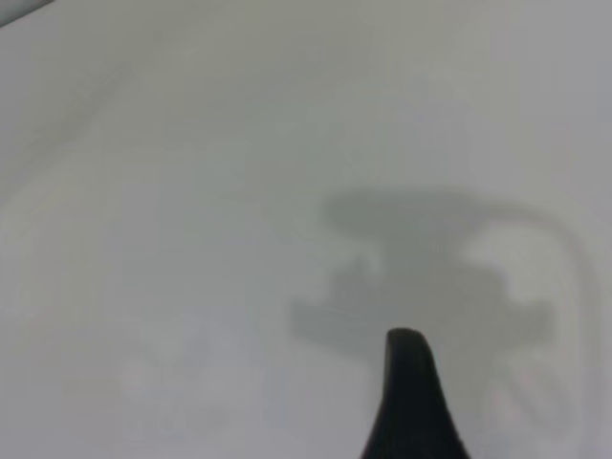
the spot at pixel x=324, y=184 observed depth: 39.2 cm.
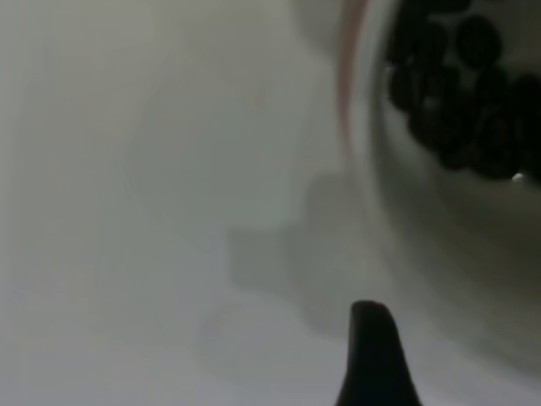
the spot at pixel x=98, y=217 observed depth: 21.5 cm.
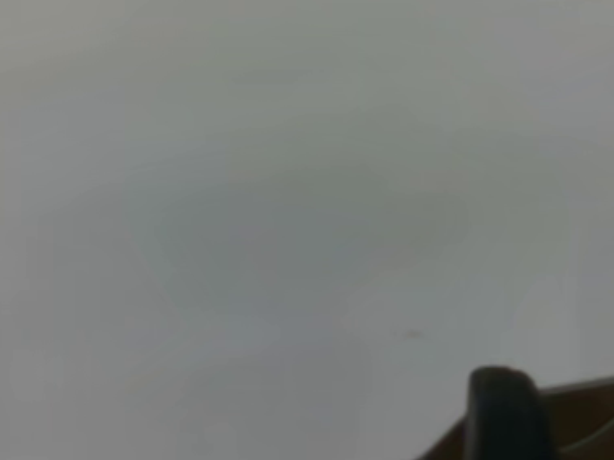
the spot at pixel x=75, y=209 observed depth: 51.6 cm.
